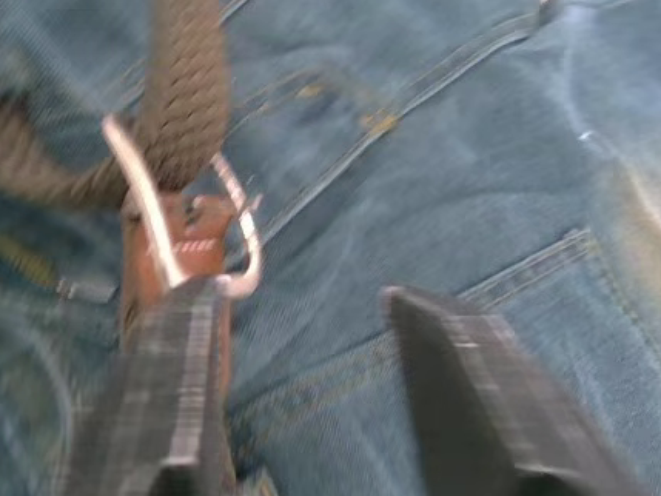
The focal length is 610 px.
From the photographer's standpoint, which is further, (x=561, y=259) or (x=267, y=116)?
(x=561, y=259)

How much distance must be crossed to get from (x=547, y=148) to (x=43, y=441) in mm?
235

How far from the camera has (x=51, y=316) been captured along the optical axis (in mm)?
153

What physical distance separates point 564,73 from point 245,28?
0.545 ft

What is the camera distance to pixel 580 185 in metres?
0.283

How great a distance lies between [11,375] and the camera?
5.67 inches

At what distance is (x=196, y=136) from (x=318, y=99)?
0.374 ft

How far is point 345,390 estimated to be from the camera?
0.191 meters

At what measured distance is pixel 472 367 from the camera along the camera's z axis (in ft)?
0.243

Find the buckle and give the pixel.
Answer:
(184, 224)

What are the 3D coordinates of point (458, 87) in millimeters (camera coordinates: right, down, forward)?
(56, -71, 268)

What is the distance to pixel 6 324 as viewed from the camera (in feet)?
0.483

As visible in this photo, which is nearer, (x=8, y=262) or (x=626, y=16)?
(x=8, y=262)

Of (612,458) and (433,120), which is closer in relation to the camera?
(612,458)

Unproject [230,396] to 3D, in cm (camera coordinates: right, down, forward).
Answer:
(-2.9, 4.3, 17.2)

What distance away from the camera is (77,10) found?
203 millimetres

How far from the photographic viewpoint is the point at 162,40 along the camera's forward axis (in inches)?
5.04

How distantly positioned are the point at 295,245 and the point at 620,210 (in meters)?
0.172
